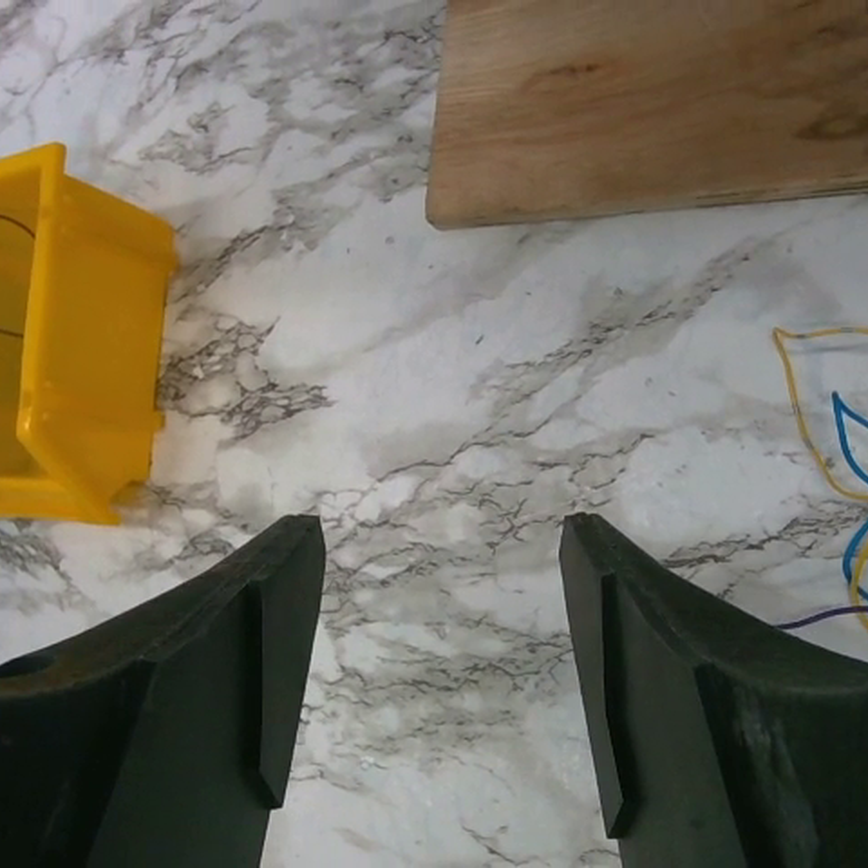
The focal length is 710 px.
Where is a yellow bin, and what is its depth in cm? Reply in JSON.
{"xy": [69, 425], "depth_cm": 33.3}
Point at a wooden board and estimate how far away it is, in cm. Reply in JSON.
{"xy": [583, 107], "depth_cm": 28.7}
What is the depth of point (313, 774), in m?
0.318
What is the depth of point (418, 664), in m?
0.303
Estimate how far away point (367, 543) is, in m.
0.321
